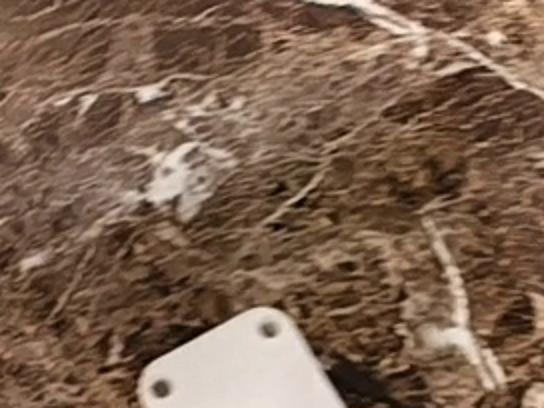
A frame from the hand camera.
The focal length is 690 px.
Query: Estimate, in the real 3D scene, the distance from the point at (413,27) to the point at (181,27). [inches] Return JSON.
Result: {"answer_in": 3.9}
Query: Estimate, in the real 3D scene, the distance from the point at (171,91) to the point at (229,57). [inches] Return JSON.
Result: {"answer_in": 1.1}
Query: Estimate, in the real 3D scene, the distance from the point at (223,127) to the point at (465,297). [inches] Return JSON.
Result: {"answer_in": 4.3}
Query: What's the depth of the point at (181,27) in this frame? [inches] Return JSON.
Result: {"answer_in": 10.2}
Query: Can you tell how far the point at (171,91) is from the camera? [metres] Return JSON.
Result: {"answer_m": 0.250}
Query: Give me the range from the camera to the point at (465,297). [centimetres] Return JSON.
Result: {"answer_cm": 25.1}
